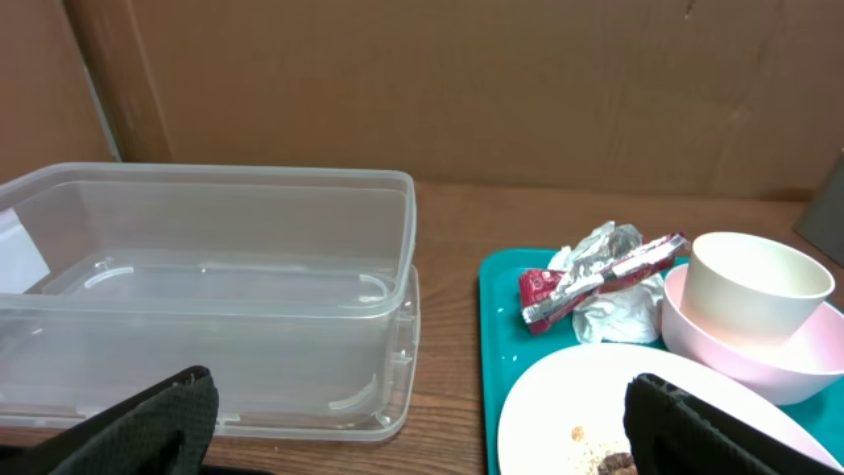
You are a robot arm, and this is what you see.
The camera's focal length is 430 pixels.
In gripper-forward terms, how far away is the teal serving tray at x=514, y=348 from the tips (millimetres)? Just the number.
Answer: 189
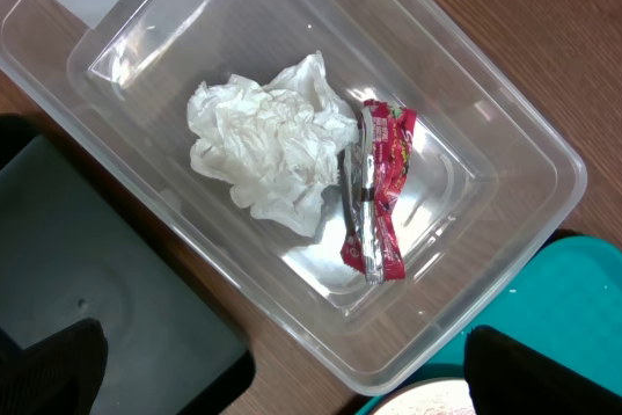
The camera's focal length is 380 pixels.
In gripper-forward terms, how far away is the teal tray at x=576, y=305 from the tips (millimetres)? Just the number.
Answer: 183
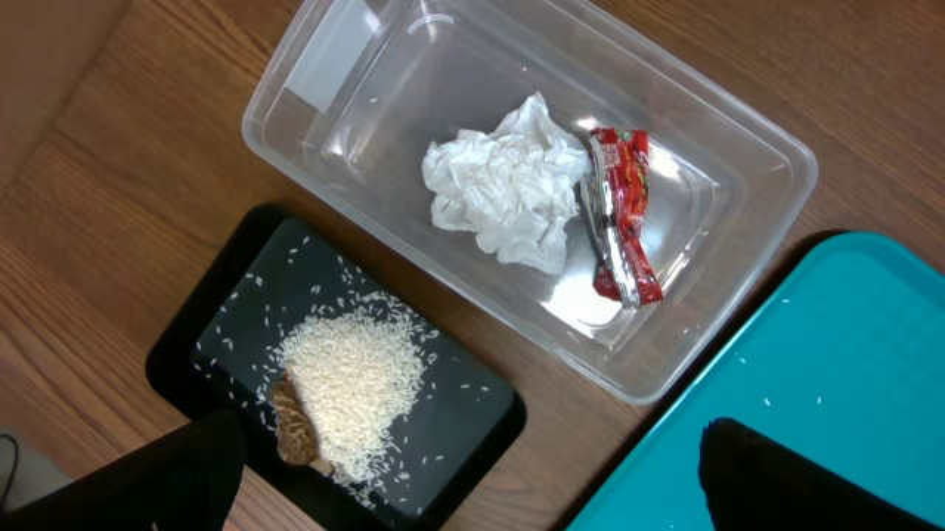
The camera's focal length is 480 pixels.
In gripper-forward terms, how far away is the black tray at x=464, y=425 from the tips (millimetres)? Just the number.
Answer: 235
